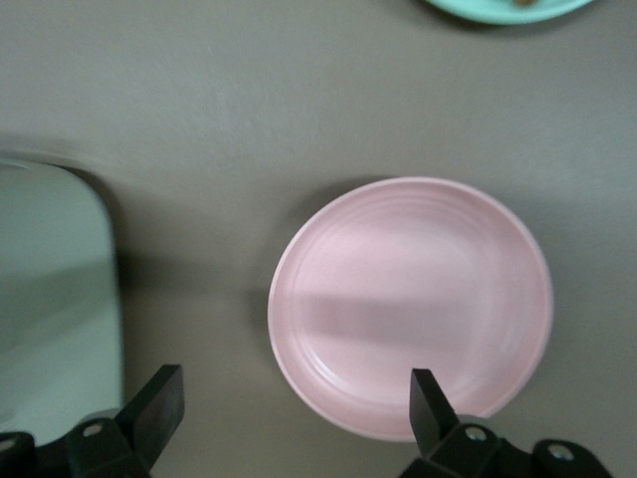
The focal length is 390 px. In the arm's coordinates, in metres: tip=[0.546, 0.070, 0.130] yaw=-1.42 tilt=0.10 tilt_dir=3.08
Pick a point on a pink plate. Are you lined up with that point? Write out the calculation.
Pink plate: at (412, 273)
Going straight down, the gripper lands at: (311, 294)
Offset right in the picture ≈ 0.076 m
Offset up in the picture ≈ 0.015 m
Picture right, in the arm's axes = (cos(yaw), sin(yaw)) = (cos(-1.42), sin(-1.42)) = (0.150, -0.989)
Picture up, in the arm's axes = (-sin(yaw), cos(yaw)) = (0.989, 0.150)
Move = offset right × picture right + offset up × picture up = 0.076 × (0.150, -0.989) + 0.015 × (0.989, 0.150) = (0.026, -0.073) m
Goal = tip + move = (0.546, 0.070) + (0.026, -0.073) = (0.572, -0.003) m
Length of the move = √(0.026² + (-0.073)²) = 0.077 m
Lined up (within 0.02 m)? 0.077 ≥ 0.02, so no
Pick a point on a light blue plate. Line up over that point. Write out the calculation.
Light blue plate: at (523, 15)
Going straight down, the gripper lands at: (311, 294)
Offset right in the picture ≈ 0.136 m
Offset up in the picture ≈ 0.184 m
Picture right, in the arm's axes = (cos(yaw), sin(yaw)) = (cos(-1.42), sin(-1.42)) = (0.150, -0.989)
Picture up, in the arm's axes = (-sin(yaw), cos(yaw)) = (0.989, 0.150)
Move = offset right × picture right + offset up × picture up = 0.136 × (0.150, -0.989) + 0.184 × (0.989, 0.150) = (0.202, -0.107) m
Goal = tip + move = (0.546, 0.070) + (0.202, -0.107) = (0.748, -0.037) m
Length of the move = √(0.202² + (-0.107)²) = 0.229 m
Lined up before the move (within 0.02 m)? 0.229 ≥ 0.02, so no
